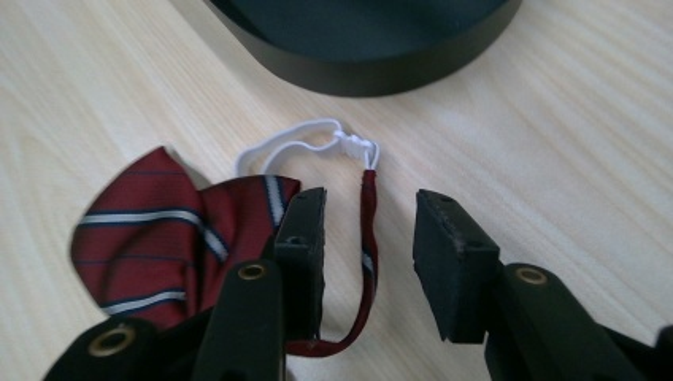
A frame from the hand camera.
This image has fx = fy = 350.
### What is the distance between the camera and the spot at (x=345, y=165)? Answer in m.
0.150

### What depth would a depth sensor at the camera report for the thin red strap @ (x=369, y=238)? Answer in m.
0.132

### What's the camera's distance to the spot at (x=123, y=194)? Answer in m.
0.149

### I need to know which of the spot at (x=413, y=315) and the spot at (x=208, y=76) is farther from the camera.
spot at (x=208, y=76)

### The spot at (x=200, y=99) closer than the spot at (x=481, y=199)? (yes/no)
No

